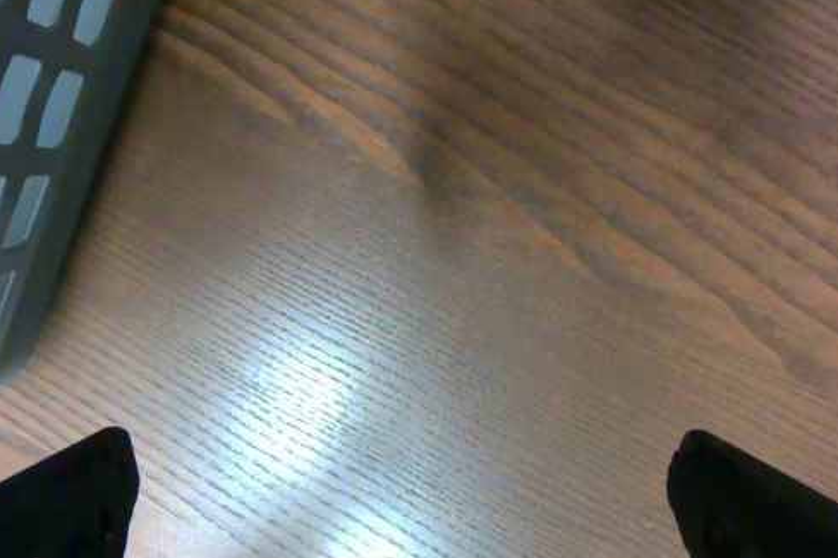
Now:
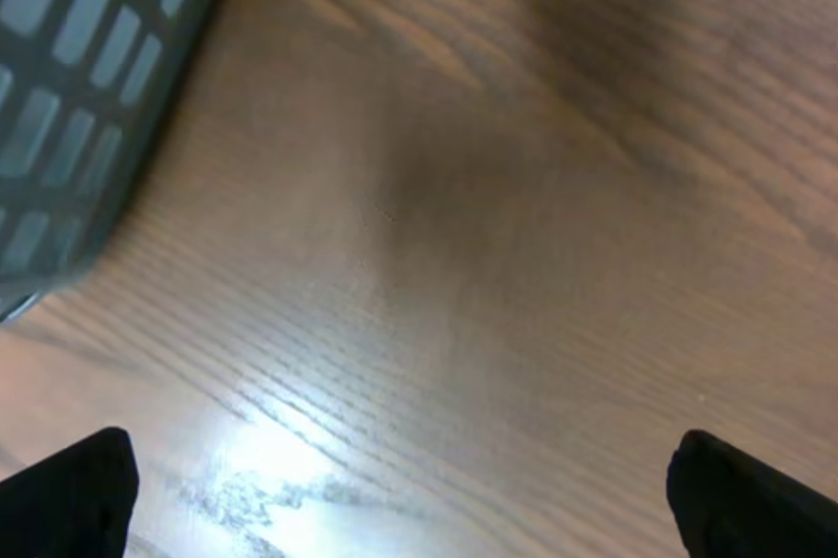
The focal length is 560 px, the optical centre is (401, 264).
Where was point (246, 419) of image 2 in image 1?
[183, 519]
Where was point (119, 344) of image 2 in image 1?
[58, 442]
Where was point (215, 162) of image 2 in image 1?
[140, 263]
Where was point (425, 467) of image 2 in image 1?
out of view
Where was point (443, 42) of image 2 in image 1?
[381, 133]
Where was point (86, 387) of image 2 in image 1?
hidden
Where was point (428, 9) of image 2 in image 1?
[364, 94]
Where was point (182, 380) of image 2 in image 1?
hidden
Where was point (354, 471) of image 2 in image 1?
out of view
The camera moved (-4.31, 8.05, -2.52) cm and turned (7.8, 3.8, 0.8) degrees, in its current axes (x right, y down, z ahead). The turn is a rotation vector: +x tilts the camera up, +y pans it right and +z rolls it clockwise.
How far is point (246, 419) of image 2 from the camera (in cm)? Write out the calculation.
Same point in image 1: (183, 519)
Lens distortion: small
With the camera's turn undone = (183, 519) rotated by (-7.8, -3.8, -0.8) degrees = (124, 631)
Parallax in y = 631 − 419 = 212 px
Pixels from centre = 631 − 264 = 367 px
Depth = (focal length × move down − pixels from centre × move ahead) / parallax = (560 × 8.05 − 367 × (-2.52)) / 212 = (4508 − (-924.84)) / 212 = 5432.84 / 212 = 25.6 cm
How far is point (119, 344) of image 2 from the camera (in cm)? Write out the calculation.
Same point in image 1: (58, 442)
Lens distortion: small
With the camera's turn undone = (58, 442) rotated by (-7.8, -3.8, -0.8) degrees = (-14, 547)
Parallax in y = 547 − 344 = 203 px
Pixels from centre = 547 − 264 = 283 px
Depth = (focal length × move down − pixels from centre × move ahead) / parallax = (560 × 8.05 − 283 × (-2.52)) / 203 = (4508 − (-713.16)) / 203 = 5221.16 / 203 = 25.7 cm
